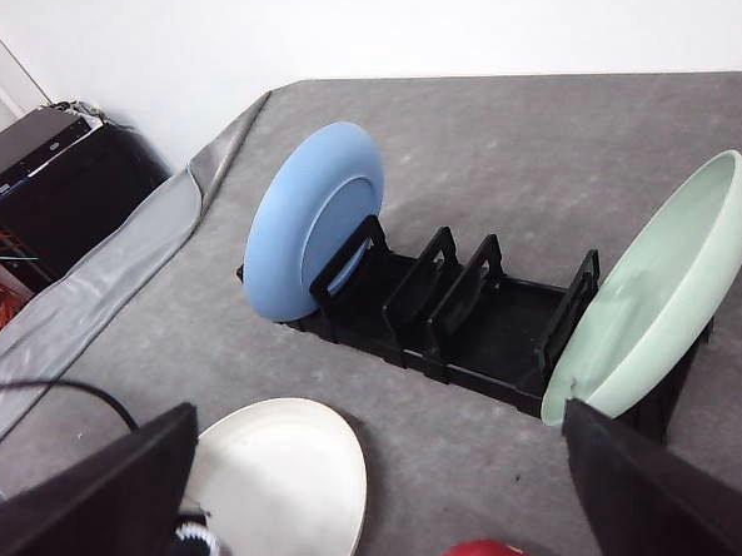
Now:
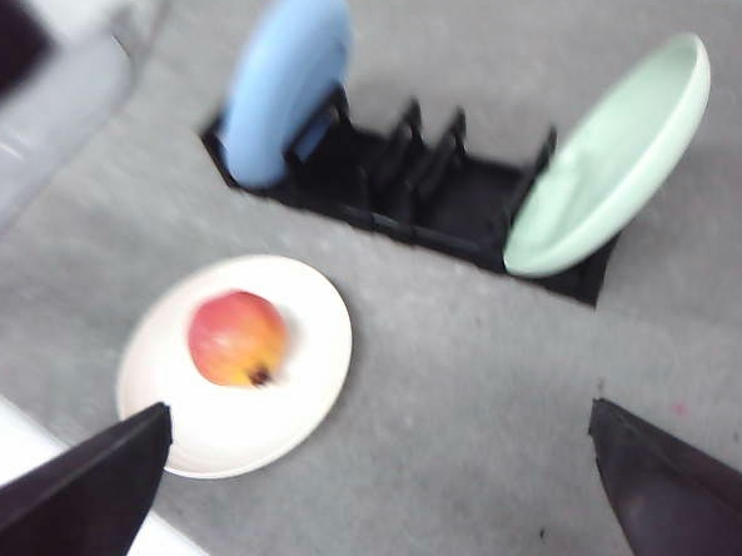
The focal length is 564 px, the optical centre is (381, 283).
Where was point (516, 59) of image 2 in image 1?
[567, 170]
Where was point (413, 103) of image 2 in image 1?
[445, 232]
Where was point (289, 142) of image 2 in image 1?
[315, 275]
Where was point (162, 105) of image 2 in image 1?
[224, 239]
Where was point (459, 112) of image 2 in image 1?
[492, 239]
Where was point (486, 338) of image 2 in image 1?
[525, 501]
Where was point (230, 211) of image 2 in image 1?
[270, 343]
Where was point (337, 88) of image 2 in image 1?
[367, 218]
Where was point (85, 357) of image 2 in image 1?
hidden
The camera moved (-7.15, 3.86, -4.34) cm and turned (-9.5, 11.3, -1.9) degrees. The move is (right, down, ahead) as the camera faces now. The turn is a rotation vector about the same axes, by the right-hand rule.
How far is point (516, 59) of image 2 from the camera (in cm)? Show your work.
In image 1: (567, 170)
Lens distortion: small
With the camera's turn undone = (567, 170) rotated by (9.5, -11.3, 1.9) degrees = (460, 80)
Parallax in x = 460 - 516 = -56 px
Pixels from centre = 460 - 381 = 79 px
Depth = (focal length × move right - pixels from centre × move ahead) / parallax = (564 × (-7.15) - 79 × (-4.34)) / (-56) = (-4032.6 - (-342.86)) / (-56) = -3689.74 / (-56) = 65.9 cm
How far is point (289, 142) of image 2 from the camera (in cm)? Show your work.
In image 1: (315, 275)
Lens distortion: small
With the camera's turn undone = (315, 275) rotated by (9.5, -11.3, 1.9) degrees = (198, 173)
Parallax in x = 198 - 289 = -91 px
Pixels from centre = 198 - 381 = -183 px
Depth = (focal length × move right - pixels from centre × move ahead) / parallax = (564 × (-7.15) - (-183) × (-4.34)) / (-91) = (-4032.6 - 794.22) / (-91) = -4826.82 / (-91) = 53.0 cm
